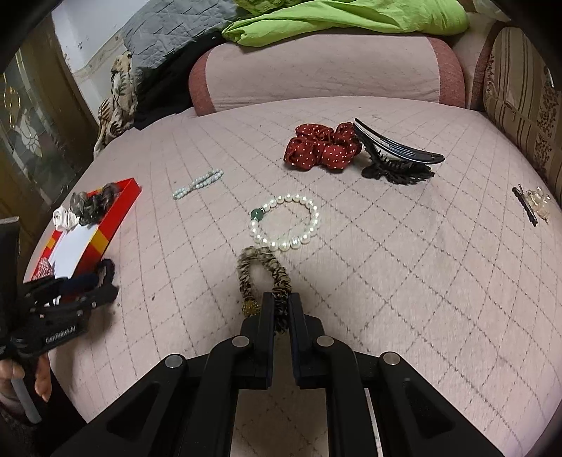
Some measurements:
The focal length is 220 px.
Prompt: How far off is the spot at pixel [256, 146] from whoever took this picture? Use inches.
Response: Maybe 11.9 inches.

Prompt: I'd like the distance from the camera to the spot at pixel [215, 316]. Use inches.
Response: It's roughly 6.2 inches from the lens.

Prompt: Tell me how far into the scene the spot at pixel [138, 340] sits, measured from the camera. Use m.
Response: The spot at pixel [138, 340] sits about 0.150 meters away.

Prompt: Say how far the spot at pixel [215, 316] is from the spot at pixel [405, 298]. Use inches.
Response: About 5.6 inches apart.

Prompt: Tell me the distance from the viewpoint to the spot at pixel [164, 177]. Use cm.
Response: Around 31.8 centimeters.

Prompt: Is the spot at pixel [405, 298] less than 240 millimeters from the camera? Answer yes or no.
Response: Yes.

